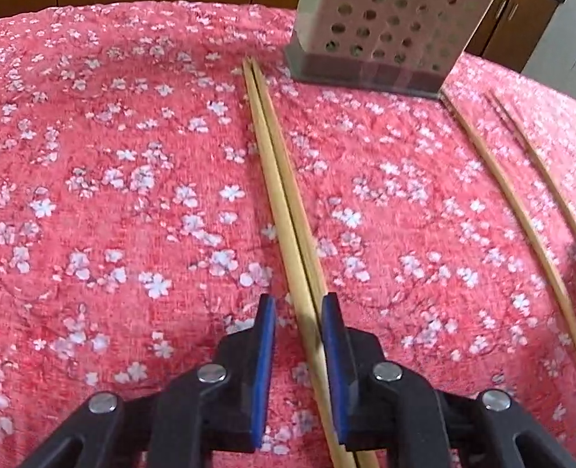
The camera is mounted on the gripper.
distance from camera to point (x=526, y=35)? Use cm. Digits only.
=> 138
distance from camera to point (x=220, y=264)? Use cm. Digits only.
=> 15
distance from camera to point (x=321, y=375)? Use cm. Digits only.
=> 12
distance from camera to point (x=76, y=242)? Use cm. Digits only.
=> 14
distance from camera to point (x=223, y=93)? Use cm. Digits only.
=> 21
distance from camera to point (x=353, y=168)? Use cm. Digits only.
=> 20
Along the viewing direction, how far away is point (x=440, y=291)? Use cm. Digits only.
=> 16
